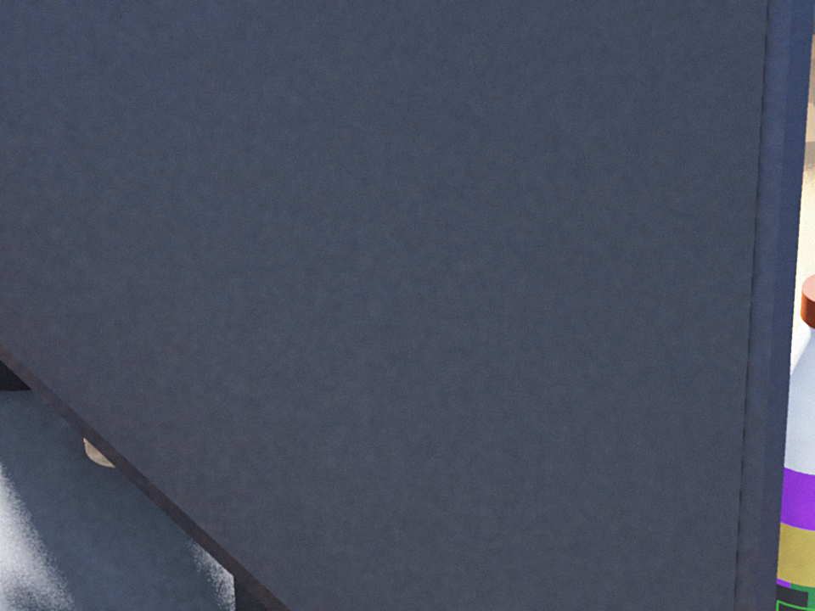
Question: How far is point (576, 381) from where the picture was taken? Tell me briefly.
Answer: About 843 mm from the camera.

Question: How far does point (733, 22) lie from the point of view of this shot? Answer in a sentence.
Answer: Point (733, 22) sits about 722 mm away.

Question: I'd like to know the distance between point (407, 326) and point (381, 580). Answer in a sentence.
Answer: They're about 121 mm apart.

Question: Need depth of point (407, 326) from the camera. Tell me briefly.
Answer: Close to 924 mm.

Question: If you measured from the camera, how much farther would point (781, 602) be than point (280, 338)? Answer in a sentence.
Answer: Point (781, 602) is 156 mm farther back.

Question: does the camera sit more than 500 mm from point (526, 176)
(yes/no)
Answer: Yes

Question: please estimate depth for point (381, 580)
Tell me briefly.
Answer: 999 mm from the camera.

